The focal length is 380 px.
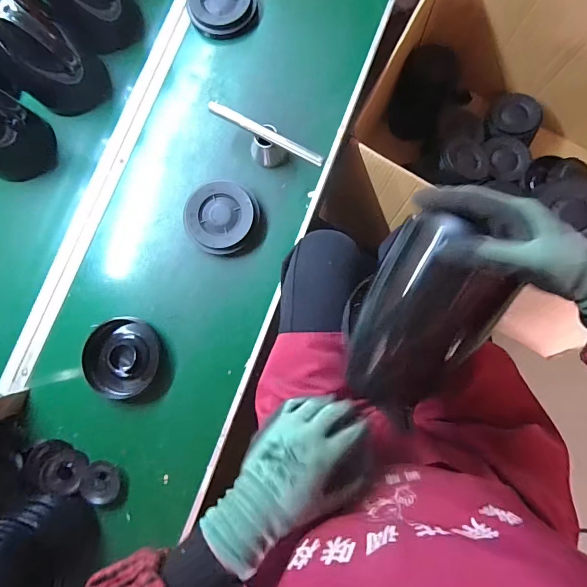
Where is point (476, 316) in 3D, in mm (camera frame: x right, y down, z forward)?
(174, 19, 363)

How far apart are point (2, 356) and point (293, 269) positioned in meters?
0.56

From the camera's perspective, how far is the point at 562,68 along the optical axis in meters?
0.82

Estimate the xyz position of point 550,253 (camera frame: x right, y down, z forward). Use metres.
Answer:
(0.199, -0.032, 0.289)

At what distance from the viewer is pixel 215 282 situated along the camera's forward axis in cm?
60.9

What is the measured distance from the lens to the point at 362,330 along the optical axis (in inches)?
16.01

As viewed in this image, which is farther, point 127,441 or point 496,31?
point 496,31

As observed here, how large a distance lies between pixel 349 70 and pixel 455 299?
1.562 feet

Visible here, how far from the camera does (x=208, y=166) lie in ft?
2.04

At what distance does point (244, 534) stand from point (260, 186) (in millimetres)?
477

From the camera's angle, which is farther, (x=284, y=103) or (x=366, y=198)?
(x=366, y=198)

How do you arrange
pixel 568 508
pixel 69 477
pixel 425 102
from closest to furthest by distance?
pixel 568 508, pixel 69 477, pixel 425 102

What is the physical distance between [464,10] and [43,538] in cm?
120.7

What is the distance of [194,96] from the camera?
2.050 ft

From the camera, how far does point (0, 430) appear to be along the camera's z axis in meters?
0.61

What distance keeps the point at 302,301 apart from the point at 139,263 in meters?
0.29

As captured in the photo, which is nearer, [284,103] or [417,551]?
[417,551]

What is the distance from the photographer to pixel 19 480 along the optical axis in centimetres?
59.9

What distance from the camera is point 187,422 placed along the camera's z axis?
2.007ft

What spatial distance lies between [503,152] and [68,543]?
110.1cm

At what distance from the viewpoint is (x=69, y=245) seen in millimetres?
623

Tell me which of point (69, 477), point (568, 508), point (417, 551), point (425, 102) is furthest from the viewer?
point (425, 102)

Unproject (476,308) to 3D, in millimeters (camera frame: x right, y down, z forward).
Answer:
(173, 11, 359)
